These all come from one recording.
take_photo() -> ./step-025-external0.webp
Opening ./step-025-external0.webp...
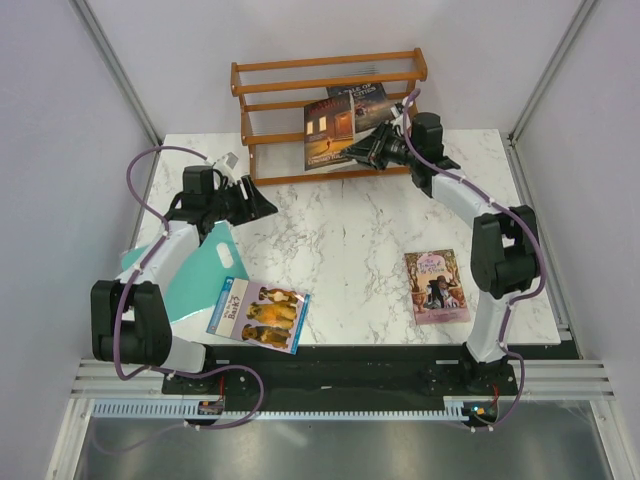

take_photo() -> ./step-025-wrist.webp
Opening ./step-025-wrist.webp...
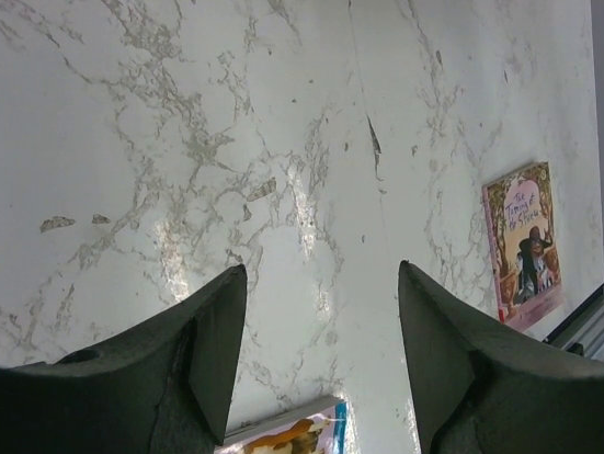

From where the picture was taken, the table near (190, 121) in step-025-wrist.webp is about 10.7 inches away.
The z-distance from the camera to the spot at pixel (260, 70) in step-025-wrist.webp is 11.7 inches.
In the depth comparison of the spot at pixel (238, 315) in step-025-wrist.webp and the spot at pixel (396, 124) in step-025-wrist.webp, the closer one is the spot at pixel (238, 315) in step-025-wrist.webp.
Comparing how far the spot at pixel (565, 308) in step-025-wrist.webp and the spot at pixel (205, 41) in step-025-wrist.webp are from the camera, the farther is the spot at pixel (565, 308) in step-025-wrist.webp.
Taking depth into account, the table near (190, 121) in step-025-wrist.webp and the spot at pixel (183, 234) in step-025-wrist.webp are 2.8 inches apart.
